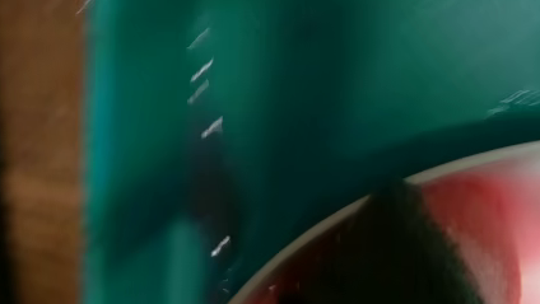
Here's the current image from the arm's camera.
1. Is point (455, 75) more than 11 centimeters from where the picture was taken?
No
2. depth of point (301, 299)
Roughly 8.2 centimeters.
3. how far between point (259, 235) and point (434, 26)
Roughly 6.3 centimeters in a straight line.
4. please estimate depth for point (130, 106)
It's 10.1 centimeters away.
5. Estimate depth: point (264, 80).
Around 9.4 centimeters.
